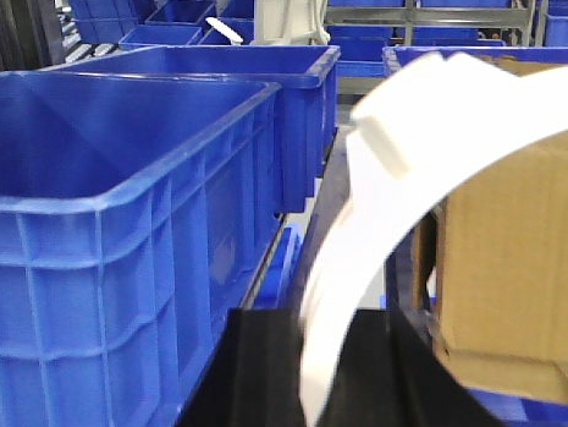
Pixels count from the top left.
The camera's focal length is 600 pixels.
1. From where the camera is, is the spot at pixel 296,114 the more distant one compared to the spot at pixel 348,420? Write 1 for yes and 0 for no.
1
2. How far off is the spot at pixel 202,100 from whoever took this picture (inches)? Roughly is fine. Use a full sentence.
The camera is separated from the spot at pixel 202,100 by 26 inches.
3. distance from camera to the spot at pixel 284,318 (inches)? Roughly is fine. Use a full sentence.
The estimated depth of the spot at pixel 284,318 from the camera is 4 inches.
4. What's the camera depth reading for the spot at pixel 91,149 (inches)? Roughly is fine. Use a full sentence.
The depth at the spot at pixel 91,149 is 28 inches.
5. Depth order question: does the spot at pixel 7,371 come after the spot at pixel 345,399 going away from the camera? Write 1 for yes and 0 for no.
1
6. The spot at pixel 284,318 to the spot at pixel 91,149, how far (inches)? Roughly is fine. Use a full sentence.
The spot at pixel 91,149 lies at a distance from the spot at pixel 284,318 of about 26 inches.
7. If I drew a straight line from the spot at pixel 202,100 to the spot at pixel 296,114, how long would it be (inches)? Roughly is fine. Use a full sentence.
Measured in 3D, the distance from the spot at pixel 202,100 to the spot at pixel 296,114 is 4 inches.
